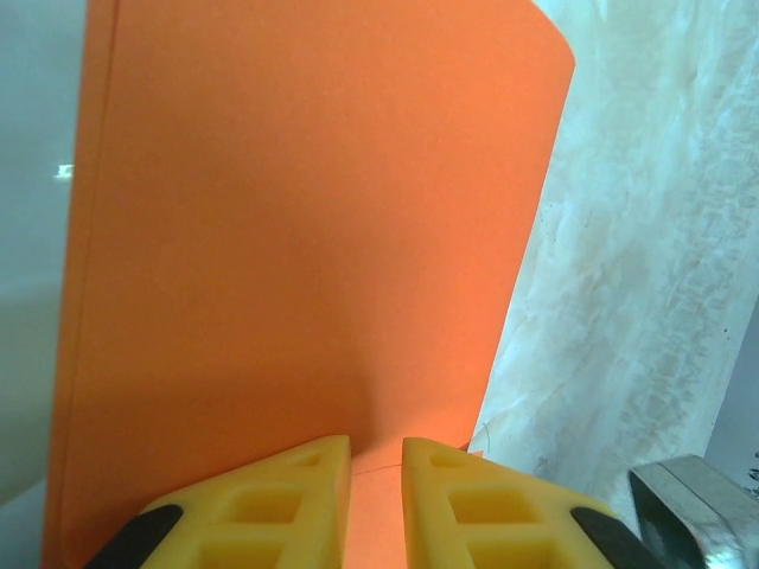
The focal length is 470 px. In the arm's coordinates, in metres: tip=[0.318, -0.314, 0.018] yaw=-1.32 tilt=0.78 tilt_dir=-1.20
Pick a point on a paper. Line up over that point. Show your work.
Paper: at (310, 237)
Going straight down, the gripper lands at: (365, 451)
Gap right in the picture ≈ -0.010 m
Gap up in the picture ≈ 0.047 m
Picture right, in the arm's axes = (cos(yaw), sin(yaw)) = (cos(-1.32), sin(-1.32)) = (0.248, -0.969)
Picture up, in the arm's axes = (-sin(yaw), cos(yaw)) = (0.969, 0.248)
Move = gap right * picture right + gap up * picture up = -0.010 * (0.248, -0.969) + 0.047 * (0.969, 0.248) = (0.043, 0.021) m
Target = tip + move = (0.318, -0.314) + (0.043, 0.021) = (0.361, -0.293) m
Distance to move = sqrt(0.043^2 + 0.021^2) = 0.048 m
Lined up before the move (within 0.02 m)? 0.048 >= 0.02, so no
